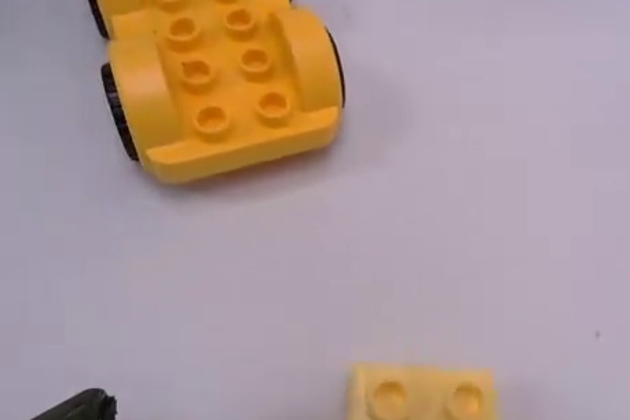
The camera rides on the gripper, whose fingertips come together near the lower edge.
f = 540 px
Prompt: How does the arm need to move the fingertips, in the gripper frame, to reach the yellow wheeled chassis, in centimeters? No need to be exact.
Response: left by 4 cm, up by 5 cm and forward by 9 cm

